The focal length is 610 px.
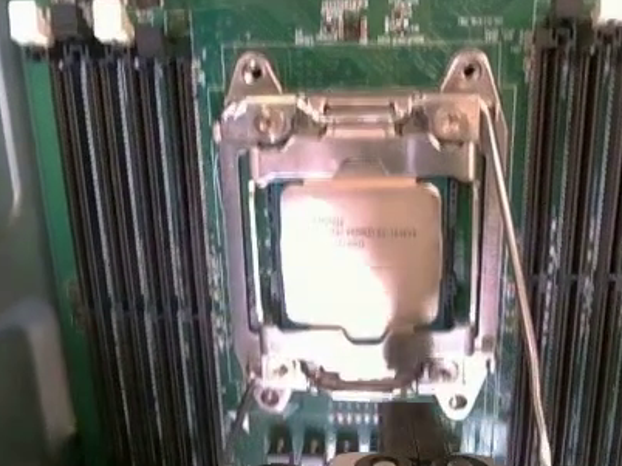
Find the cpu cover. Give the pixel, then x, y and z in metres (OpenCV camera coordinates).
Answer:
(358, 126), at (0.012, -0.027, 0.154)

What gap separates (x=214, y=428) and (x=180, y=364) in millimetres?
23

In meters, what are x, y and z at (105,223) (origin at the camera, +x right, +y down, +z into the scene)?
(-0.057, -0.002, 0.174)

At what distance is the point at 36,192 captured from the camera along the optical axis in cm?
17.5

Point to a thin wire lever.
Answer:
(525, 308)

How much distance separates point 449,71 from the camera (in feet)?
0.502

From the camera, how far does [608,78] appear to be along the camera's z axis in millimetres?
145

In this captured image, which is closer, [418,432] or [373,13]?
[418,432]

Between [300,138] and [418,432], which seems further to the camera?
[300,138]

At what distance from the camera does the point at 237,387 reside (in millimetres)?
185

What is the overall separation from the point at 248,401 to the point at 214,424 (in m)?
0.015

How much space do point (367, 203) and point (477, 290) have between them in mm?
39

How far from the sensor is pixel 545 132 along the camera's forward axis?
0.151m

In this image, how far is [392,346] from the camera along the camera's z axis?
16.7 centimetres

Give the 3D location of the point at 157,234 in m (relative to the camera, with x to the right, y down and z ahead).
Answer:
(-0.042, 0.001, 0.173)

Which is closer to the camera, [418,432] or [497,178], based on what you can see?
[418,432]

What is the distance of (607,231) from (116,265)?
0.135m

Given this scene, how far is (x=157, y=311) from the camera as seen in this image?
0.590ft

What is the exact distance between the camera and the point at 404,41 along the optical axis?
0.153 m
